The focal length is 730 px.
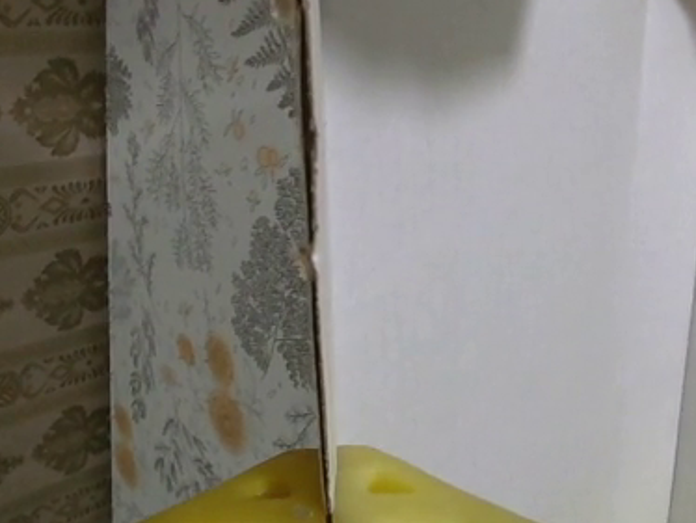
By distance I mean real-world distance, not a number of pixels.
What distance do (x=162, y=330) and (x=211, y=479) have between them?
0.344 ft

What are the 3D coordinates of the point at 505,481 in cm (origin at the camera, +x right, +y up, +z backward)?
(3.7, -5.2, -17.6)

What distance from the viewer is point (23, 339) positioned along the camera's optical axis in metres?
0.53

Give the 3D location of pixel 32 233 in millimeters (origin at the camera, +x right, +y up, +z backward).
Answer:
(-224, 20, -504)

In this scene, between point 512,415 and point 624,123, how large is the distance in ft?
0.27

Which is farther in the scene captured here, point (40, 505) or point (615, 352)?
point (40, 505)

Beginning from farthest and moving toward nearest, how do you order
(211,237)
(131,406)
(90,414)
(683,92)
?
(90,414) → (131,406) → (211,237) → (683,92)

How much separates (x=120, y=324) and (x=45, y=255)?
0.07m

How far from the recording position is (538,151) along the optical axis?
6.40 inches

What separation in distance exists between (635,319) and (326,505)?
16.3 cm

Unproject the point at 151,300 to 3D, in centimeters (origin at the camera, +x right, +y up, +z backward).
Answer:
(-13.6, -2.7, -49.9)

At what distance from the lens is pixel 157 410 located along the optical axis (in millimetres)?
529

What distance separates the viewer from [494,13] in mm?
141

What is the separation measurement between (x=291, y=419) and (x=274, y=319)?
0.190ft

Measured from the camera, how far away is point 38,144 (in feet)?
1.58

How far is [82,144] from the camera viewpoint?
1.653 ft

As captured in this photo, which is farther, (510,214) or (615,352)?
(615,352)

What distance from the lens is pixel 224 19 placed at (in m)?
0.37

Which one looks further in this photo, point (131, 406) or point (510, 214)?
point (131, 406)

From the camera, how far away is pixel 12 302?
515 mm

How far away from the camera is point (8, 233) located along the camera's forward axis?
492 millimetres

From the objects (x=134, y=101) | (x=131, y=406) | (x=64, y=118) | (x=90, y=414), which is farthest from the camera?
(x=90, y=414)

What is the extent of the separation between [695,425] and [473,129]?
148mm
